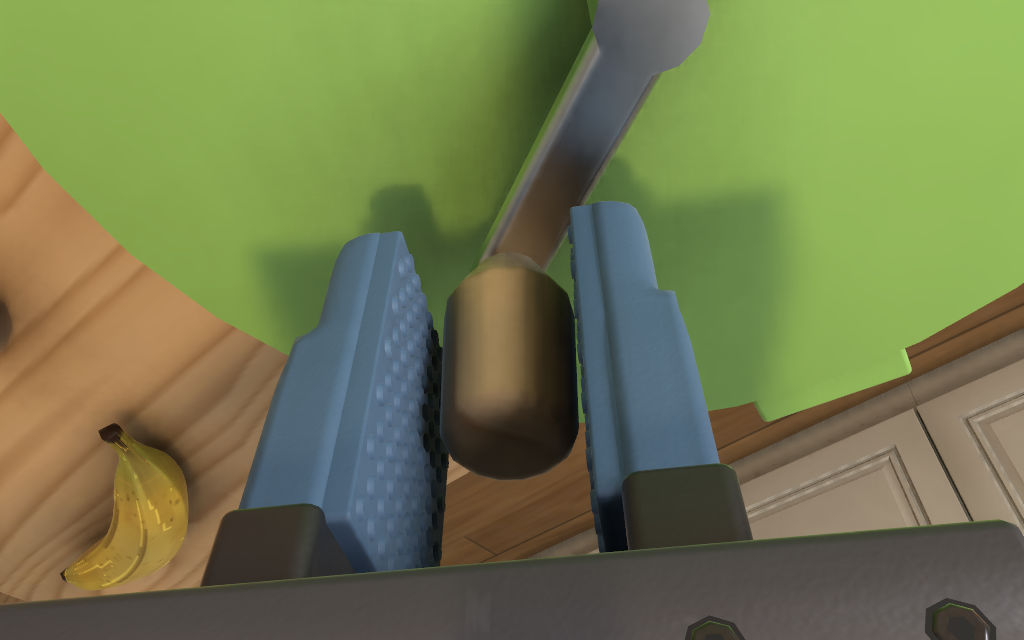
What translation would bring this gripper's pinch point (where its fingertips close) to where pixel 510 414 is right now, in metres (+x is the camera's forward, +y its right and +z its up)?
(-0.027, 0.001, -0.015)

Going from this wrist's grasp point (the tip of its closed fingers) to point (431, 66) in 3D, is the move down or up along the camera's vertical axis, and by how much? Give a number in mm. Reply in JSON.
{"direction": "up", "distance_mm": 39}

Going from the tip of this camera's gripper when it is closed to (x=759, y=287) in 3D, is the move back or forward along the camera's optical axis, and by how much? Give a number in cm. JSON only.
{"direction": "forward", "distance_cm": 3.0}

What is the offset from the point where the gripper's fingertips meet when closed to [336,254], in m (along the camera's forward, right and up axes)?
(0.025, -0.035, 0.011)

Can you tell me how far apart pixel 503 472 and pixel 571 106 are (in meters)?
0.055

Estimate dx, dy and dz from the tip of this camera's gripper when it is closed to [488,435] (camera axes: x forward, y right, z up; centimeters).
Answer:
(-2.4, -0.2, -1.8)

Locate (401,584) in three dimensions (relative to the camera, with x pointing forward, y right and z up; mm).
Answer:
(67, -10, -23)

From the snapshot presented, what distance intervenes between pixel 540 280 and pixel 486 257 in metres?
0.016

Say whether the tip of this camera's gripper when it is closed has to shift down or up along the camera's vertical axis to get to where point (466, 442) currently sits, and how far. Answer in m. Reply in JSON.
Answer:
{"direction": "down", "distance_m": 0.020}

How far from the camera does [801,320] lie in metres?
0.172

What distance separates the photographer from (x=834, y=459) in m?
1.474

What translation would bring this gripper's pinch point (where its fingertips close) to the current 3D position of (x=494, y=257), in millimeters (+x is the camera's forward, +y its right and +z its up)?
(-1, -2, 8)

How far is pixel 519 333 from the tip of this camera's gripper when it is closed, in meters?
0.020

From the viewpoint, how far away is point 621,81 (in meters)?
0.112

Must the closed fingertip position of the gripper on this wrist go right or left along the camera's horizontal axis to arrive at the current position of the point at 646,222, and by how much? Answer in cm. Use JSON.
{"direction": "right", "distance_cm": 2.7}

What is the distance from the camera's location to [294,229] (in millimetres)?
152

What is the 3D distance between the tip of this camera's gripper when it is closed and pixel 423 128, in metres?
0.034

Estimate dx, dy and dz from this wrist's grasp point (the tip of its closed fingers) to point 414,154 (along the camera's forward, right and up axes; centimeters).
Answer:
(0.6, -1.6, 2.7)

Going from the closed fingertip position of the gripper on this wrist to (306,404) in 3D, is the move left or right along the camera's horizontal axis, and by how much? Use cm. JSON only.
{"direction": "left", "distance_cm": 2.4}
